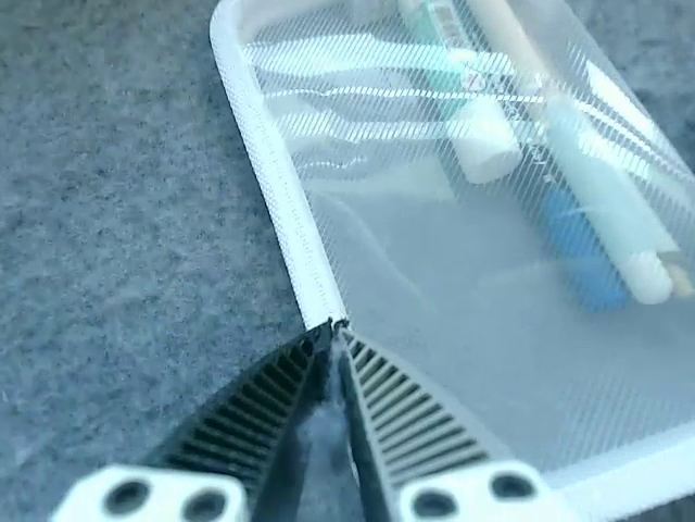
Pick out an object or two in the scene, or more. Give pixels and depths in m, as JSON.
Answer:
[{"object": "green-labelled pen", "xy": [434, 22], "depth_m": 0.200}, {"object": "white marker", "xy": [489, 143], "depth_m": 0.179}]

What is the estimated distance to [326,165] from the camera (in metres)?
0.18

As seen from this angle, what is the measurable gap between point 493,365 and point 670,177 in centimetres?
8.9

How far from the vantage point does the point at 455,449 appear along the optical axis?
0.09 metres

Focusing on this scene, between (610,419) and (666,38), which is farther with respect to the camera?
(666,38)

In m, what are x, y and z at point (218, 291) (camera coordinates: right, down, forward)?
(-0.046, 0.011, 0.175)

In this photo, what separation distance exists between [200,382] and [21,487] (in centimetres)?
6.6

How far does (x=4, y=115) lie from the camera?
0.21 metres

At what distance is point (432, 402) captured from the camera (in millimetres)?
98

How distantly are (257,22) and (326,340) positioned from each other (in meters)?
0.15

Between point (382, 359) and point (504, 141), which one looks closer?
point (382, 359)

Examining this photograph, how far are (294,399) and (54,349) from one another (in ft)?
0.38

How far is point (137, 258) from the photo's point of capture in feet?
0.60

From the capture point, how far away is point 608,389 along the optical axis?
0.491 ft

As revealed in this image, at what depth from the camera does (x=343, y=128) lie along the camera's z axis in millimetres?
184

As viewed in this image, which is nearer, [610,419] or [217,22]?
[610,419]

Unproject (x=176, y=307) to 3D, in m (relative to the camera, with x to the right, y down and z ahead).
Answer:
(-0.060, 0.017, 0.174)

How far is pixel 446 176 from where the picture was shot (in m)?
0.18
